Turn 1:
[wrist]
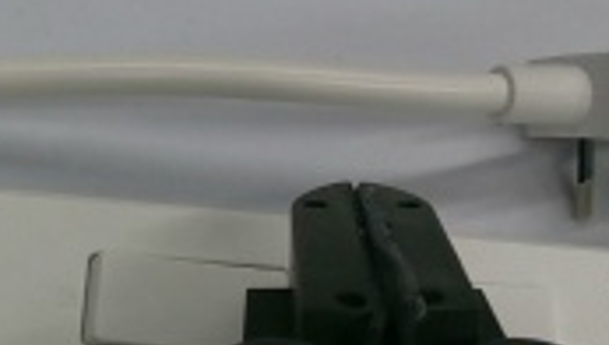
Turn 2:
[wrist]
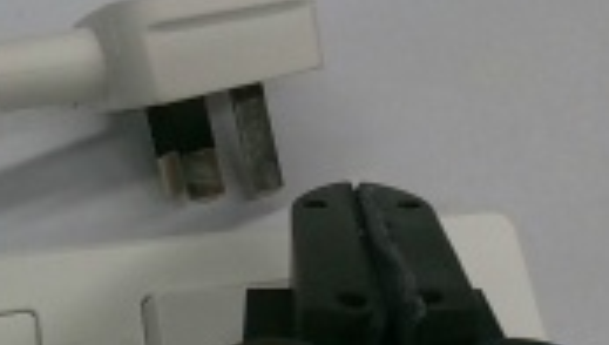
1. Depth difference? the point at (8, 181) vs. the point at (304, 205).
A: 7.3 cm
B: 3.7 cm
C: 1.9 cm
B
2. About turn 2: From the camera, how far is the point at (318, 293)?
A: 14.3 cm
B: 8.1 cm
B
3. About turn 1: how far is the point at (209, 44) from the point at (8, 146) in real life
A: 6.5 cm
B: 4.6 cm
B
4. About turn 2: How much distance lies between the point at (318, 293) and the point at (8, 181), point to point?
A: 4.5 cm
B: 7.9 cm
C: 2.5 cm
B
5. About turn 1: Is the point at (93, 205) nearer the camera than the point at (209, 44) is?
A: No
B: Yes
B
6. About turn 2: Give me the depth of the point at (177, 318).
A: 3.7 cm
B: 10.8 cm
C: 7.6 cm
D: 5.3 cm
B
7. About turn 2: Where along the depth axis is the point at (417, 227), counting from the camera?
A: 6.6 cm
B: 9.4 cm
B
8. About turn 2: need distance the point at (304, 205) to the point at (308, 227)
0.7 cm.
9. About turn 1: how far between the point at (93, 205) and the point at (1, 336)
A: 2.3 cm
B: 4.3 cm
A
